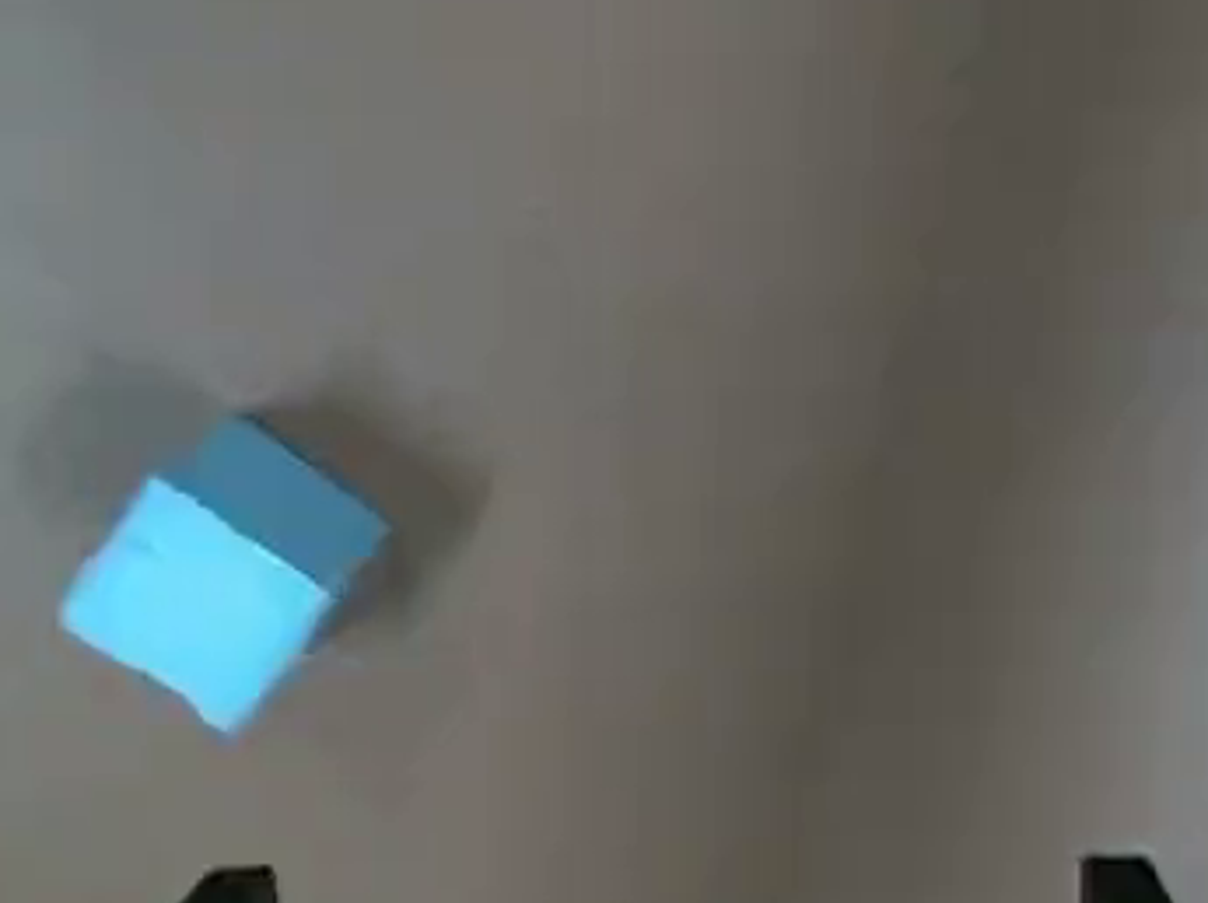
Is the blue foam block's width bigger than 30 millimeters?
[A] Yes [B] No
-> A
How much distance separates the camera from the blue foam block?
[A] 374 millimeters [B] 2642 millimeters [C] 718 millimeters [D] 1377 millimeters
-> A
